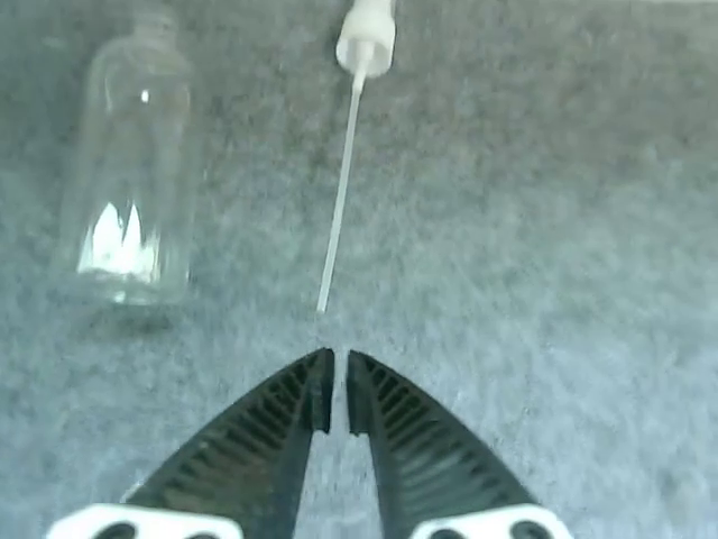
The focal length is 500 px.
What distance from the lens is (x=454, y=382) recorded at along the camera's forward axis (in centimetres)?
19.5

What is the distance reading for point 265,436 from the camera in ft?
0.317

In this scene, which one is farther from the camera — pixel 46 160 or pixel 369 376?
pixel 46 160

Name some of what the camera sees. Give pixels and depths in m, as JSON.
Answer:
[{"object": "bottle", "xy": [130, 170], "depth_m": 0.211}]

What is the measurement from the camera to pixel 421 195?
0.700 ft

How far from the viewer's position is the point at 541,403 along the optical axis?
19.5cm

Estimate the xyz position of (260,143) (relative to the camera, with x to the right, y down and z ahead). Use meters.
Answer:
(-0.048, -0.054, 0.216)

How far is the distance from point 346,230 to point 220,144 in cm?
6.6

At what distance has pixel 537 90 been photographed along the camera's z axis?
227 mm

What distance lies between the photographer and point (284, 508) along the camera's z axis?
89mm

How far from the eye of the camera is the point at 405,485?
0.086 metres

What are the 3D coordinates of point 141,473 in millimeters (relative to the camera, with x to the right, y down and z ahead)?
(-83, 73, 183)

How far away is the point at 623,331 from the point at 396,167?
11.4 cm

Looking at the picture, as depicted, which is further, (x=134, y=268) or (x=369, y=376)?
(x=134, y=268)

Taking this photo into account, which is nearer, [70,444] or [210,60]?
[70,444]

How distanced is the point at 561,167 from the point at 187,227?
15.9 centimetres

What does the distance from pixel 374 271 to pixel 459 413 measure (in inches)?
2.54

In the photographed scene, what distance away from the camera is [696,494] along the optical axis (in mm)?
189
